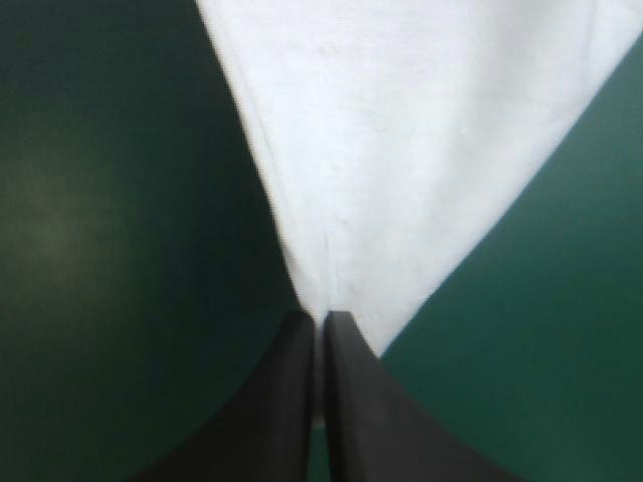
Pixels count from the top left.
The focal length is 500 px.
camera depth of point column 413, row 73: 14.4 cm
the T-shirt near column 422, row 151 depth value: 14.8 cm
point column 90, row 446 distance to camera: 15.8 cm
